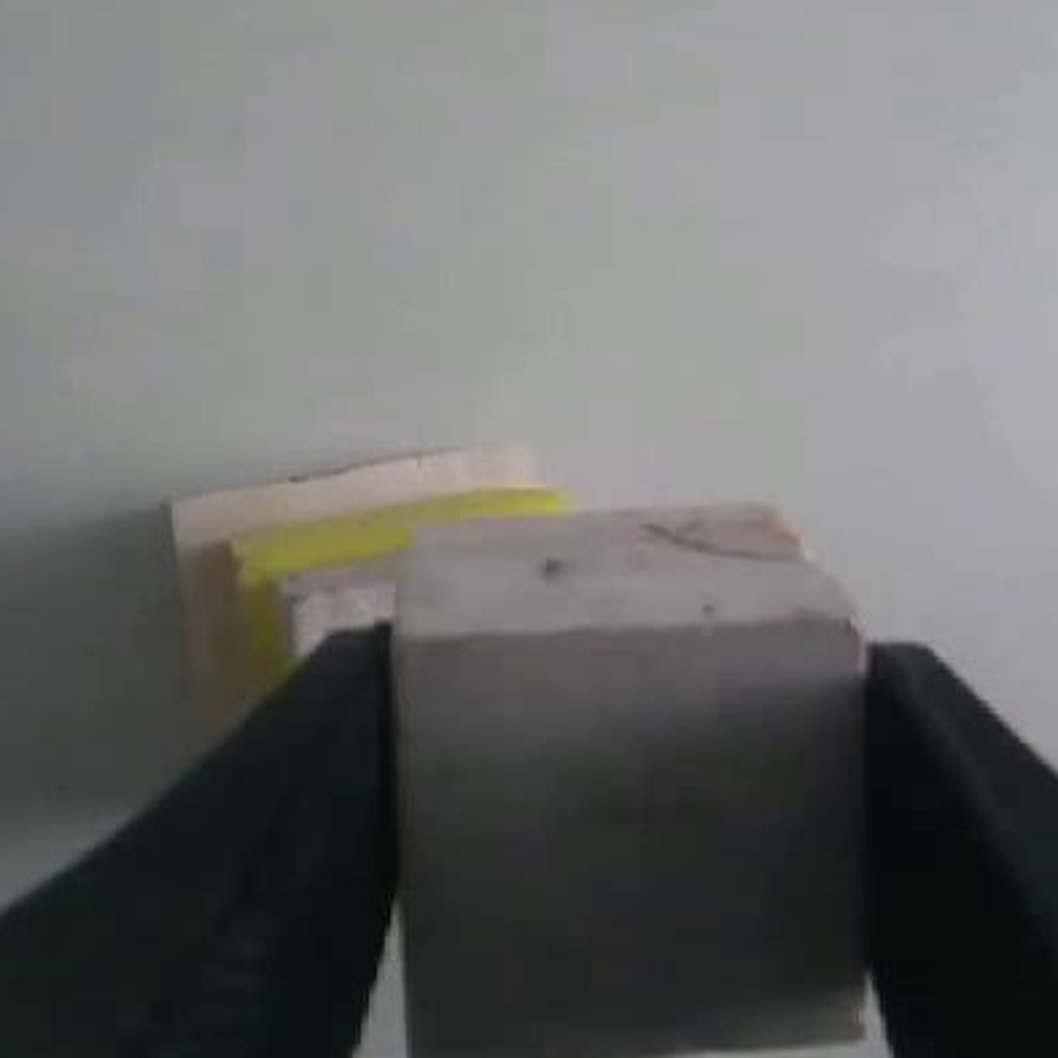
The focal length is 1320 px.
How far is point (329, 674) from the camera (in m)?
0.10
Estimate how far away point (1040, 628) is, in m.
0.43
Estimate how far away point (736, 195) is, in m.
0.41
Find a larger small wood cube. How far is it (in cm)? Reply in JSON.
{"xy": [628, 685], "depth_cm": 10.7}
